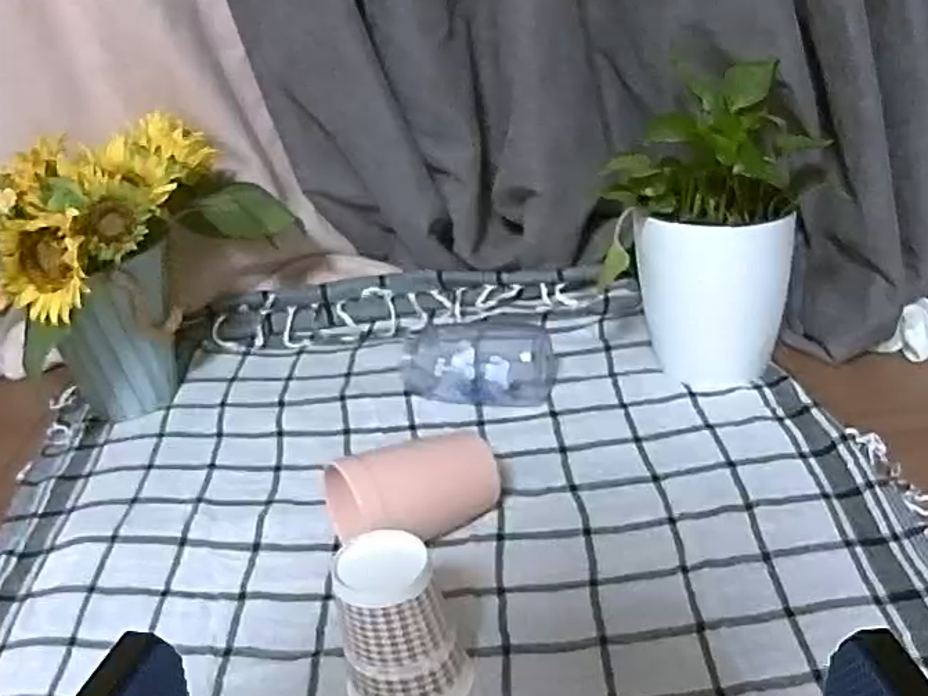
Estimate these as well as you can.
The pink cup seen at (414,484) is the target; the vertical direction the white plant pot seen at (715,284) needs to travel in the image is down.
Moving the pink cup seen at (414,484) over to the sunflower vase requires a horizontal shift in the frame to the left.
Left/right direction to push the white plant pot seen at (715,284) to the sunflower vase: left.
The answer for where the patterned paper cup seen at (404,630) is vertically in the image relative to the pink cup seen at (414,484) is down.
Since the patterned paper cup seen at (404,630) won't move, the white plant pot seen at (715,284) must go to the left in the image to meet it.
In terms of distance from the viewer, the patterned paper cup seen at (404,630) is, compared with the sunflower vase, closer.
